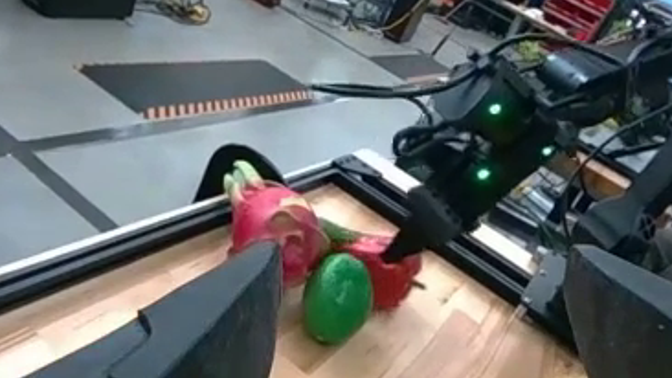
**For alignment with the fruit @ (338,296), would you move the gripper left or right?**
left

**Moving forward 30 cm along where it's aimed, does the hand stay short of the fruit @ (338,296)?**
Yes

